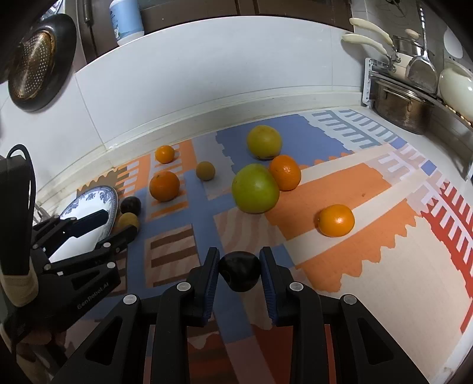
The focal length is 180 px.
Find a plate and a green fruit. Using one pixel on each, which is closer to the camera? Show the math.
Plate: pixel (100, 198), depth ≈ 24.7 cm
Green fruit: pixel (255, 191), depth ≈ 16.4 cm
Comparison: 16.4 < 24.7
Answer: green fruit
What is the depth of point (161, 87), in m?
0.28
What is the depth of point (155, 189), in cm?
21.0
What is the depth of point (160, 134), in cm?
33.0
